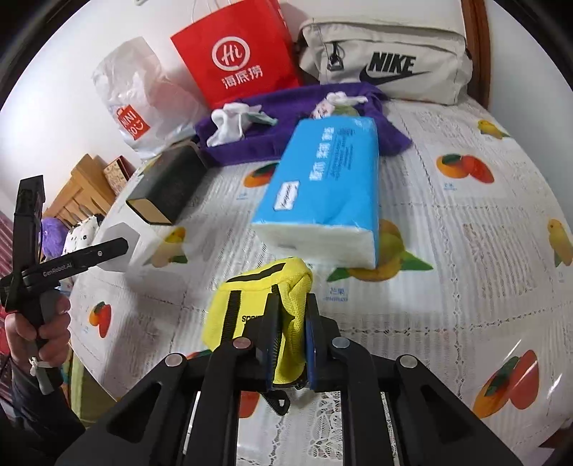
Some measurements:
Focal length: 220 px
Q: Find the depth of the point at [242, 417].
a) 27.2 cm b) 12.9 cm
A: b)
Q: Please identify which of the yellow pouch at pixel [251, 301] and the point at [360, 161] is nearest the camera.
a) the yellow pouch at pixel [251, 301] b) the point at [360, 161]
A: a)
Q: Tell me the distance between the camera and the point at [330, 161].
a) 16.7 cm b) 6.9 cm c) 26.0 cm d) 10.7 cm
A: a)
Q: I'd like the distance from the camera to the point at [356, 156].
a) 16.3 cm b) 34.0 cm
A: a)
Q: Measured from the camera, is the point at [401, 229] farther than the point at [331, 104]?
a) No b) Yes
A: a)
Q: The point at [360, 161] to the yellow pouch at pixel [251, 301], how far?
a) 5.9 cm b) 1.2 cm c) 2.7 cm d) 13.0 cm
A: d)
